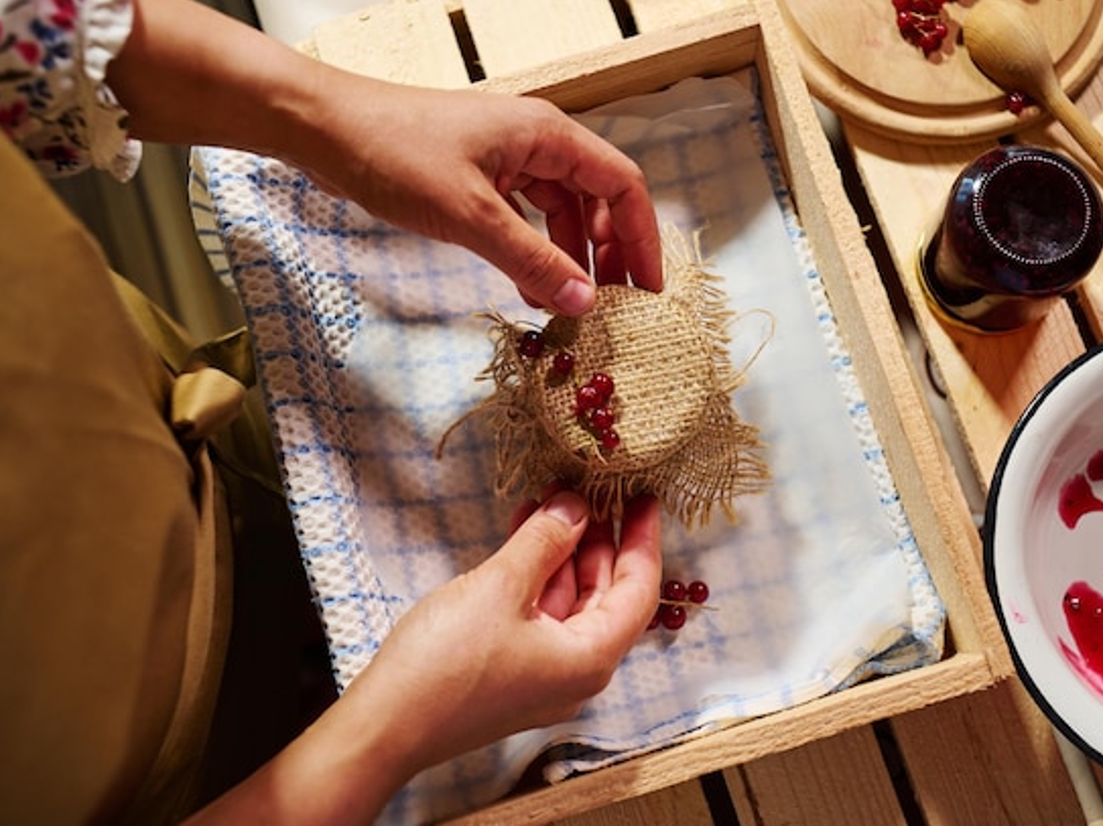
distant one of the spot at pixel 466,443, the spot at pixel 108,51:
the spot at pixel 466,443
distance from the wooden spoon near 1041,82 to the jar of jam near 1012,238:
108 millimeters
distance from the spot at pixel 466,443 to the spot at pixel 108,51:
273 millimeters
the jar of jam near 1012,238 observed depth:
691 millimeters
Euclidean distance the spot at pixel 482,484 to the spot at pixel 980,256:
281 millimeters
